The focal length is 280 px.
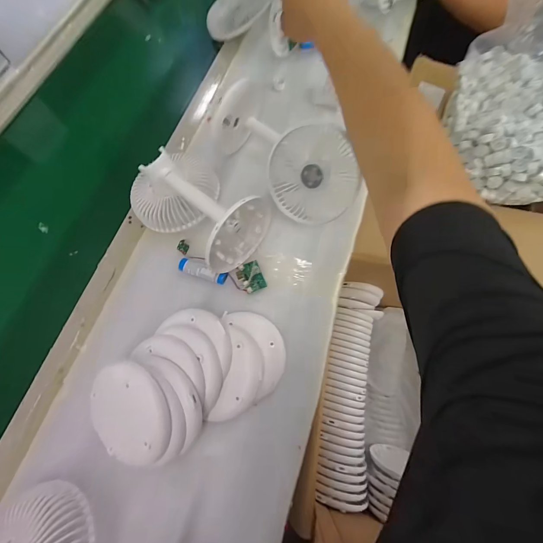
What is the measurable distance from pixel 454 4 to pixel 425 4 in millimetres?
60

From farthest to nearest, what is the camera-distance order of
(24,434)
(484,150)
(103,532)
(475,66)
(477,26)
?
(477,26)
(475,66)
(484,150)
(24,434)
(103,532)

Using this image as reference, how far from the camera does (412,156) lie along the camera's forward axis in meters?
0.232

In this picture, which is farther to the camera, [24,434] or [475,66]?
[475,66]

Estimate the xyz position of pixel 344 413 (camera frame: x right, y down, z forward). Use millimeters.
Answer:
(133, 261, 511)

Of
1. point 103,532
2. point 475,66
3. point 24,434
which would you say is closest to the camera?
point 103,532

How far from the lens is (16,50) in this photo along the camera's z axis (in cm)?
53.2

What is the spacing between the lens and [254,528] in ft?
1.063

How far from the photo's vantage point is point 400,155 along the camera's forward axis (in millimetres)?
242

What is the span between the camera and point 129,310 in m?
0.372

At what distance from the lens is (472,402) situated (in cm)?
14.5

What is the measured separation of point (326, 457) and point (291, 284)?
0.987ft

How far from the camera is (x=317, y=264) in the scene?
0.405 meters

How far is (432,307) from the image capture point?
0.192m

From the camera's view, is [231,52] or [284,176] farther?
[231,52]

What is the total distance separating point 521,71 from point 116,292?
81.8 cm

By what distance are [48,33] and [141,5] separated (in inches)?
8.55

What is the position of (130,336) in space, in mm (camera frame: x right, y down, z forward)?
(-178, 82, 353)

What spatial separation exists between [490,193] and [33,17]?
951 millimetres

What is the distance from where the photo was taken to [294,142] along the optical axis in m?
0.375

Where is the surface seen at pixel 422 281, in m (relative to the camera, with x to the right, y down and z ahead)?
(0.109, 0.007, 0.201)

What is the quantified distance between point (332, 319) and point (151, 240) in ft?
0.924

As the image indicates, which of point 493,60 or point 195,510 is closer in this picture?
point 195,510
